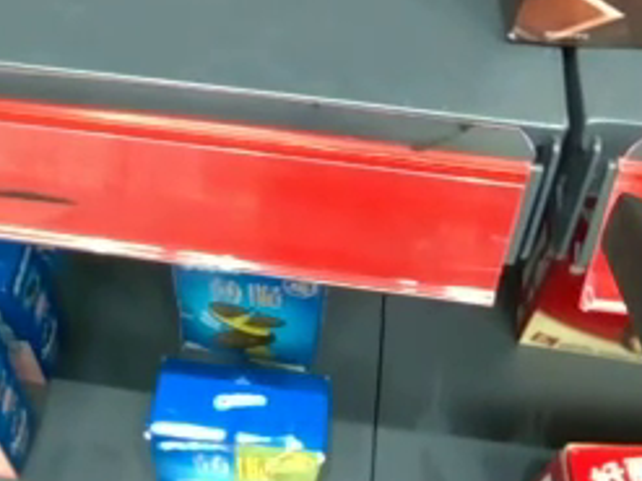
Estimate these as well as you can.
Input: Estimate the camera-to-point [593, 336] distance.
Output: around 600mm
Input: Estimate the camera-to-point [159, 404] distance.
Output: around 439mm
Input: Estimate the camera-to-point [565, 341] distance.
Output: around 609mm
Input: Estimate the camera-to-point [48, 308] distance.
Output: around 533mm
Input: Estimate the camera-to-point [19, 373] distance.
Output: around 510mm
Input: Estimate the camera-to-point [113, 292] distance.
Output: around 597mm
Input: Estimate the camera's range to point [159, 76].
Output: around 209mm
